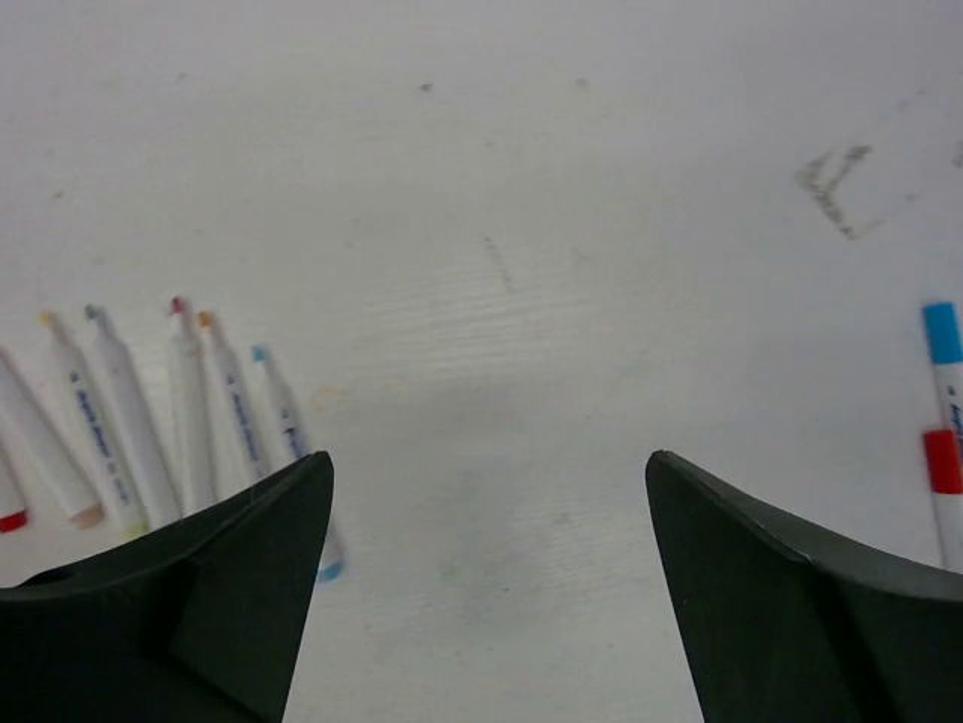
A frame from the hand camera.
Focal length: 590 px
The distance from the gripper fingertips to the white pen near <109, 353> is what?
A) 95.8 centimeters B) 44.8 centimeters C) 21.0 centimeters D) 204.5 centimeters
C) 21.0 centimeters
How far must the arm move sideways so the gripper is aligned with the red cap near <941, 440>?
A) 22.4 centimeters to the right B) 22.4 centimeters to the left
A) 22.4 centimeters to the right
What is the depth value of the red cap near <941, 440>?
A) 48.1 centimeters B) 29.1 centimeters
B) 29.1 centimeters
